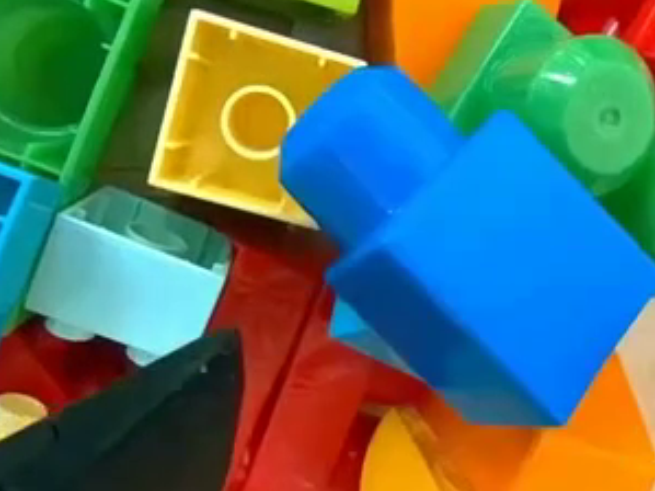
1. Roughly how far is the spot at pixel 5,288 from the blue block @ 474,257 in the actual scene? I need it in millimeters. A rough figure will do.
About 78 mm, straight-line.
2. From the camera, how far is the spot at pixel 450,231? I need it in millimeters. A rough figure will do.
Roughly 97 mm.
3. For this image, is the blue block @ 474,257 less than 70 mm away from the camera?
Nope
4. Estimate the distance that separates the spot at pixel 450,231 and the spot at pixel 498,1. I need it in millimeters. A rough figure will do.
I get 67 mm.
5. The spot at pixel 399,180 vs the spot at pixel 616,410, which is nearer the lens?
The spot at pixel 399,180 is in front.
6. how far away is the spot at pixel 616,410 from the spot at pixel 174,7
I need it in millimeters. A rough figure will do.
Somewhere around 133 mm.
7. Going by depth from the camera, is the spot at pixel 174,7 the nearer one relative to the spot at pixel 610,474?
Nope
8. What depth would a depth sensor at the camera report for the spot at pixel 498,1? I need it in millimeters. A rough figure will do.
Roughly 141 mm.
